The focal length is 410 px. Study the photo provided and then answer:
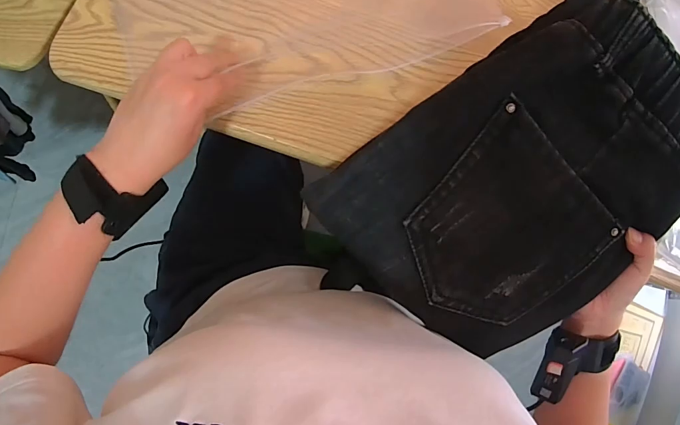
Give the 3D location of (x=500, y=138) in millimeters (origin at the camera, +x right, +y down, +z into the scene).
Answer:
(112, -50, 266)

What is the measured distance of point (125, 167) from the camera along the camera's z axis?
0.261 m

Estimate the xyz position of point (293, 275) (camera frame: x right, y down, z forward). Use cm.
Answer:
(-5.1, 7.0, 44.9)

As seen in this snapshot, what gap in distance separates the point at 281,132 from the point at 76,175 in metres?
0.181

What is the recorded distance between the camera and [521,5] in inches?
16.44

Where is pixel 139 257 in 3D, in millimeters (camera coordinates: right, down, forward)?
(-537, 131, 1009)

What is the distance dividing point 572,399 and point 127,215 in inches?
16.27

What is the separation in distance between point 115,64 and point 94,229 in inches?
7.32

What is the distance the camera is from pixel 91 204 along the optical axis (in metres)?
0.246

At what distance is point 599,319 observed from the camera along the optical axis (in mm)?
301

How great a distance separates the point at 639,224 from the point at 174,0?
482mm

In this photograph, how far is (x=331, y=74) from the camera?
372 millimetres

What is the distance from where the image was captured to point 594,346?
11.69 inches

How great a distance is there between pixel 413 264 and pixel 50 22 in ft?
1.524

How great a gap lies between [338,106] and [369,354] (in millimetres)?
226

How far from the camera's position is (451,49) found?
390 mm

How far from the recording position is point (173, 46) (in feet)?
0.912

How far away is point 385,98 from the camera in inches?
14.85
